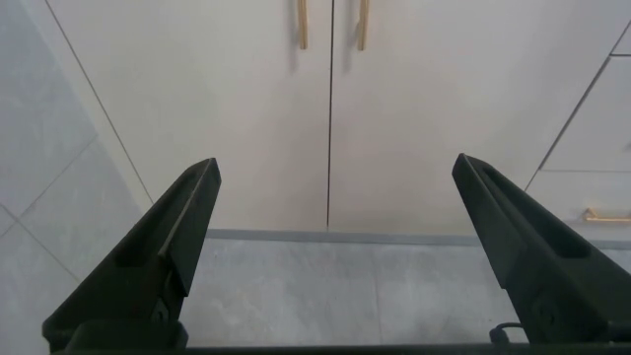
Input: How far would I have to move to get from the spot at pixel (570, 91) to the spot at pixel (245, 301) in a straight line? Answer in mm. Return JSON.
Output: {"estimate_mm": 758}
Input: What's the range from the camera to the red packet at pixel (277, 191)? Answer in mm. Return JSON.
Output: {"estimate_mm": null}
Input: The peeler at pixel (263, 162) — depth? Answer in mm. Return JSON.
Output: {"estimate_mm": null}
